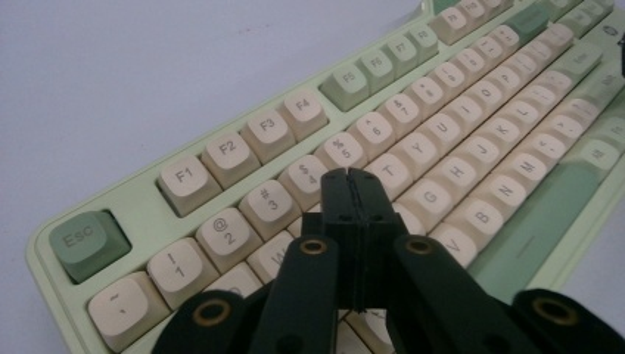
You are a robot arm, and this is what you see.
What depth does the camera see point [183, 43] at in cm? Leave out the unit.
21
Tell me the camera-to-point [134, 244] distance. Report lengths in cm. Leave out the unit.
11
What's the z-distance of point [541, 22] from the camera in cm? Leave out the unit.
20
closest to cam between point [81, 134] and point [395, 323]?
point [395, 323]
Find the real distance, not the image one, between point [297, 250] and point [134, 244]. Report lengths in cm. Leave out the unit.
7
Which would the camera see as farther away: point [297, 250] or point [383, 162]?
point [383, 162]
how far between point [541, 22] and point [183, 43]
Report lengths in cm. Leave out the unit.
23
